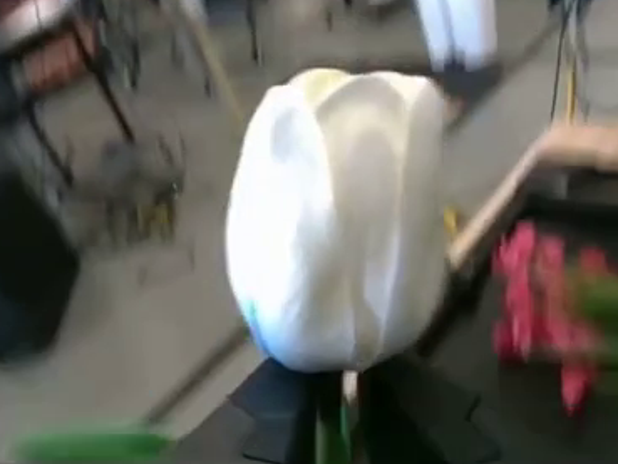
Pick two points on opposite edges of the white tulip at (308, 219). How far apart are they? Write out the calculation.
True size: about 3.4 cm
Edge pixels: (227, 219), (443, 221)
Size in pixels = sqrt((443 - 227)^2 + (221 - 219)^2) = 216 px
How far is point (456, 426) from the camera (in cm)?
6.7
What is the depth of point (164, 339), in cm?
190.6
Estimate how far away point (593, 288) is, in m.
0.419
